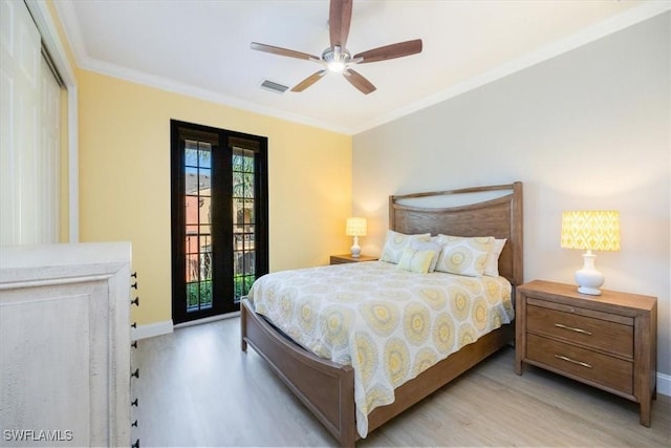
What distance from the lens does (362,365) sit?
1.51 metres

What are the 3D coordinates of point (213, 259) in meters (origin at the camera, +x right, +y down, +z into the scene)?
(-1.54, 0.45, 3.59)

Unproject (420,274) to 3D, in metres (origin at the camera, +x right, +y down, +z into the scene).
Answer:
(0.81, 0.48, 2.71)

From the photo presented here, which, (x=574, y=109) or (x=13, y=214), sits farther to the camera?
(x=574, y=109)

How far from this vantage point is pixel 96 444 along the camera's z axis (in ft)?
2.70

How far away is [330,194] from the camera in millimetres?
4656

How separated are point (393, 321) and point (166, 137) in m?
3.15

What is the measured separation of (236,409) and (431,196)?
2995 millimetres

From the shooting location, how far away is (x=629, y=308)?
5.90 feet

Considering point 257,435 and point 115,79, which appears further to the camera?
point 115,79

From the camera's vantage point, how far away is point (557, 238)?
8.48ft

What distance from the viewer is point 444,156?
3.51 m

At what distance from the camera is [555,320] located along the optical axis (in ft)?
7.02

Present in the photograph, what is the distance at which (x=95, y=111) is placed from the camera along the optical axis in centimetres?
286

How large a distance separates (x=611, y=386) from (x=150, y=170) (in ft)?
14.4

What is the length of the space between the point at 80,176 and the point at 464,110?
13.4 feet

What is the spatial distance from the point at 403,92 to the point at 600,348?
121 inches

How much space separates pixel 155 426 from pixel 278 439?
778 mm

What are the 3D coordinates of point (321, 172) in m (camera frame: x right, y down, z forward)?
(-0.23, -0.82, 4.55)

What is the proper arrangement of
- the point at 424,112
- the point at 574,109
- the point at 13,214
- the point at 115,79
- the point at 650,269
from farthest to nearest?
the point at 424,112 > the point at 115,79 > the point at 574,109 > the point at 650,269 > the point at 13,214

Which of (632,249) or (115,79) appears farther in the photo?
(115,79)

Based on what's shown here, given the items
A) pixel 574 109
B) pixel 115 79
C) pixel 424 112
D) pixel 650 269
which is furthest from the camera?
pixel 424 112

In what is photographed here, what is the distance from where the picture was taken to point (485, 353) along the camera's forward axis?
243 centimetres
